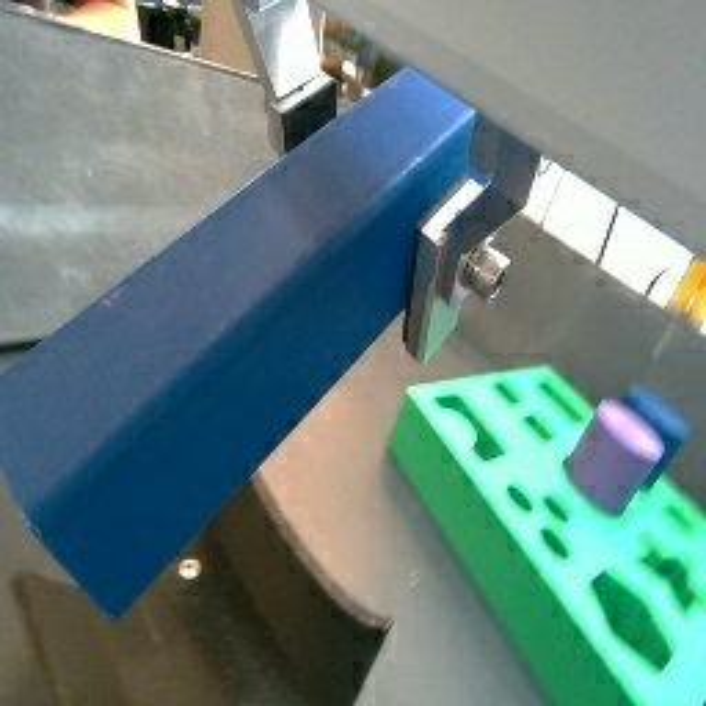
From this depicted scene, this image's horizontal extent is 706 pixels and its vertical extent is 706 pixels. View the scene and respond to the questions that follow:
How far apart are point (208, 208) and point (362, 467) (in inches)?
9.95

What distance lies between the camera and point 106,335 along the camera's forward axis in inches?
3.95

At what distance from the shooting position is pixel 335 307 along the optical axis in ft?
0.401

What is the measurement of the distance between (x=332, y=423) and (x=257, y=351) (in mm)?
283

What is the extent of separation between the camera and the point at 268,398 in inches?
4.56

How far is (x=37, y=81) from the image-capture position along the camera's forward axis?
0.347 metres

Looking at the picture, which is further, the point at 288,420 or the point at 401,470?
the point at 401,470

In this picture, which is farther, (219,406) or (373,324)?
(373,324)

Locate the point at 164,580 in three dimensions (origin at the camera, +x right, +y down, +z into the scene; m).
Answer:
(-0.098, 0.093, 0.232)

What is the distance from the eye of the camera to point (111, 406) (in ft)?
0.300

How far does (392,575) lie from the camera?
11.71 inches

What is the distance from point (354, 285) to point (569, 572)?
0.245 metres

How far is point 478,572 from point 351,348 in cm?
23.3

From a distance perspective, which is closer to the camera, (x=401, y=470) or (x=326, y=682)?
(x=326, y=682)

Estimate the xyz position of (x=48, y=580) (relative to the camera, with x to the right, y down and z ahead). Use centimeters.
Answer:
(-13.5, 7.8, 19.4)

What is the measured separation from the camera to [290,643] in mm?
222

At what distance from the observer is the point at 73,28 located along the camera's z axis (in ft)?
1.227

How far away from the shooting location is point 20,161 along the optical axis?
330 millimetres

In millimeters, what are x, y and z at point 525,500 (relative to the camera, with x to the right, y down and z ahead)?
(136, 84, 323)

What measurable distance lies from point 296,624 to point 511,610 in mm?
158

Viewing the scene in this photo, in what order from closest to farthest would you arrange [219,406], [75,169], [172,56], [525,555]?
1. [219,406]
2. [525,555]
3. [75,169]
4. [172,56]

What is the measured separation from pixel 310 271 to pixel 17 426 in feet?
0.227

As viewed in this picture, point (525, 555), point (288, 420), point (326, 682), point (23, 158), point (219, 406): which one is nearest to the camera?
point (219, 406)
